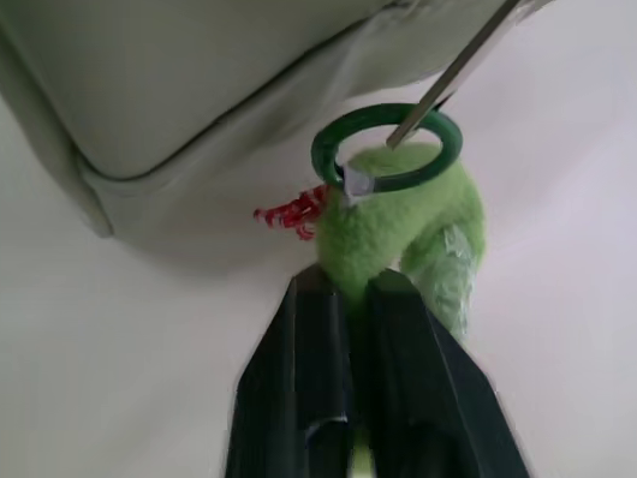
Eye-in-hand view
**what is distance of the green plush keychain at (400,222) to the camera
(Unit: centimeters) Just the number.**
8.7

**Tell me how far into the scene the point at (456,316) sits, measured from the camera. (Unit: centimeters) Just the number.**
9.5

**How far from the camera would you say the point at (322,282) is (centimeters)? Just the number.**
7.7

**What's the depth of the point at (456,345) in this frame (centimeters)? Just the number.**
6.9

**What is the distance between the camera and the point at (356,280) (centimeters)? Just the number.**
7.9

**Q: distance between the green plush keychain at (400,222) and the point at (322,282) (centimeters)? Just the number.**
2.0

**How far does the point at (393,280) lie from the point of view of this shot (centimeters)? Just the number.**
8.0

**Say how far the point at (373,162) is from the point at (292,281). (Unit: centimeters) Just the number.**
2.8

